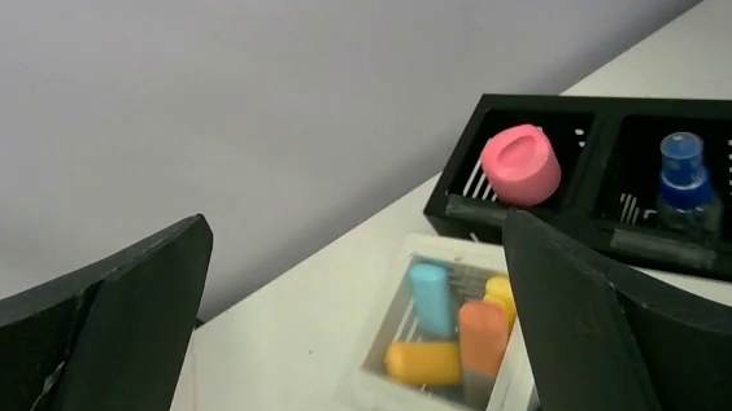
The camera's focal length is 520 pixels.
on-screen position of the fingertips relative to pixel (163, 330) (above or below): Above.
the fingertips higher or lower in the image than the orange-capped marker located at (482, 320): Higher.
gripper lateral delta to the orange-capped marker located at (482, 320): Right 2 in.
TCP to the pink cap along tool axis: 4 in.
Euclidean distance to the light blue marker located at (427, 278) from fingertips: 6 in.
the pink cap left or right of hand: Right.
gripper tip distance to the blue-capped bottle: 8 in.
